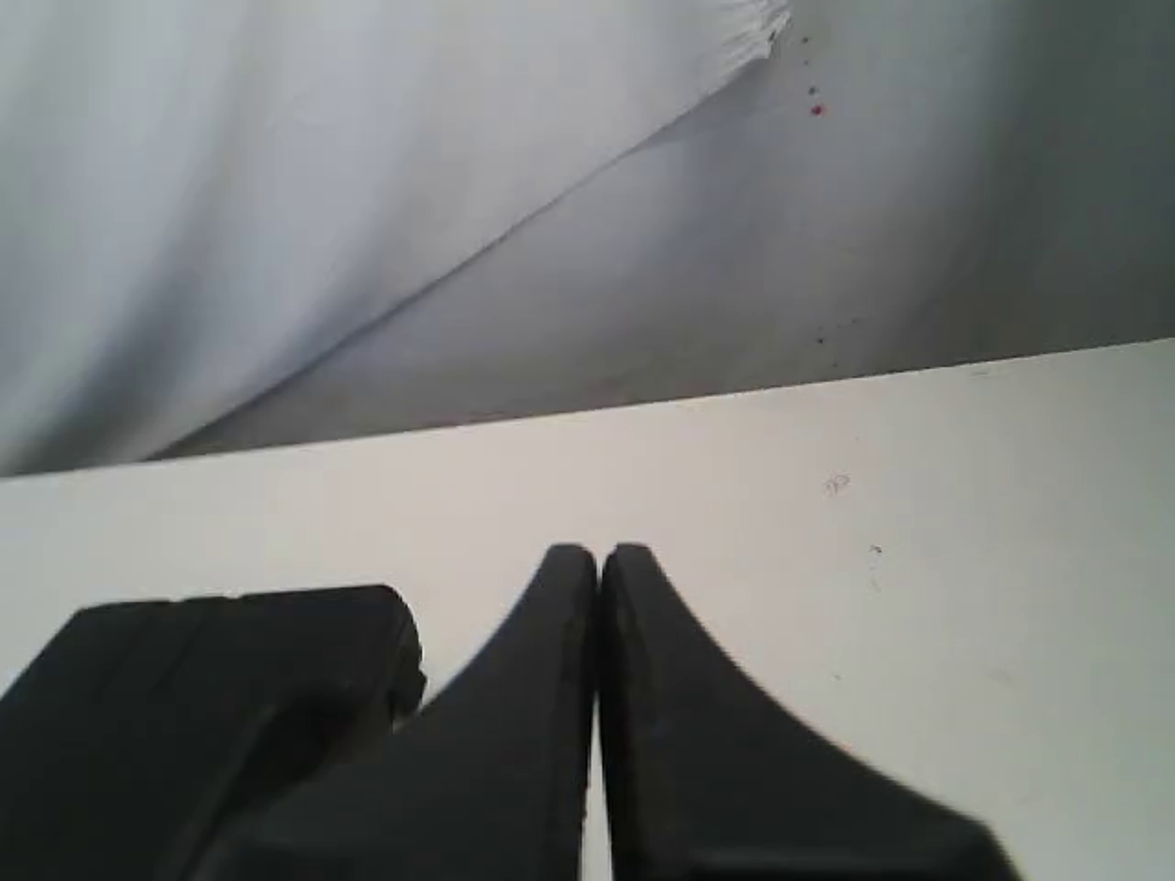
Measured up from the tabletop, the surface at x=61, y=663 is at 6.2 cm.
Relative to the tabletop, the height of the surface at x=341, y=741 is 4.0 cm.
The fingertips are 29.4 cm off the tabletop.
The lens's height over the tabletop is 38.4 cm.
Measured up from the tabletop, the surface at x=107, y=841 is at 6.1 cm.
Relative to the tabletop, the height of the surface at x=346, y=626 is 5.9 cm.
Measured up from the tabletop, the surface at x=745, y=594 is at 0.0 cm.
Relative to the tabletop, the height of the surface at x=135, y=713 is 6.2 cm.
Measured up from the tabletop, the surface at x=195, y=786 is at 6.0 cm.
